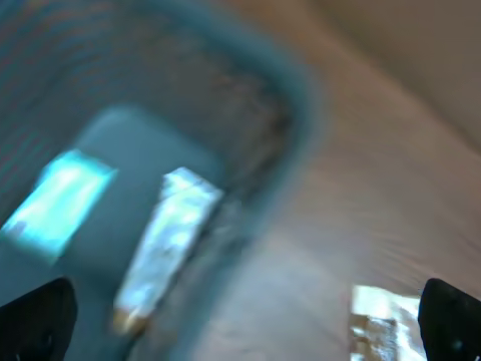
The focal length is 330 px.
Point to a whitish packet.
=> <166, 246>
